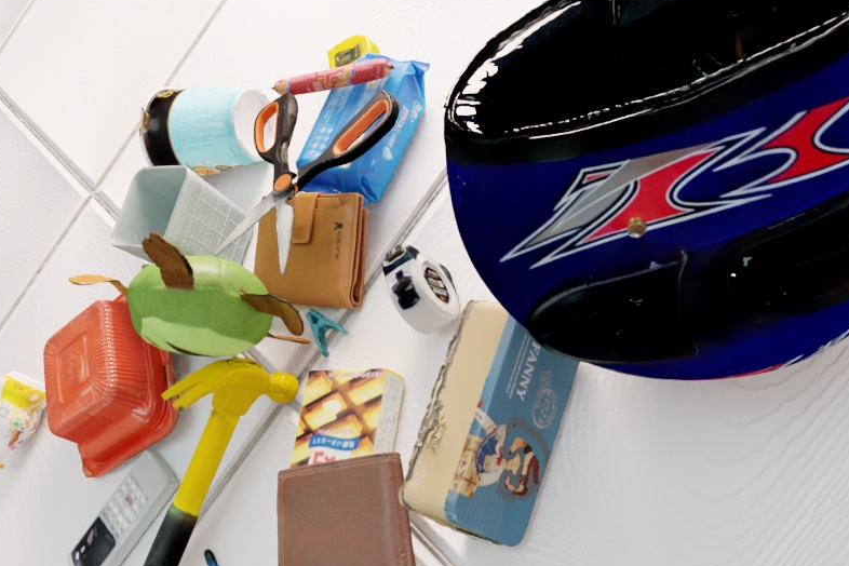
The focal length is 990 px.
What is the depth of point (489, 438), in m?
0.694
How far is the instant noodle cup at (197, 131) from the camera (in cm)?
107.5
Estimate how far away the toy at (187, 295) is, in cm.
89.2
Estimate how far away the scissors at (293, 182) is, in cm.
91.7
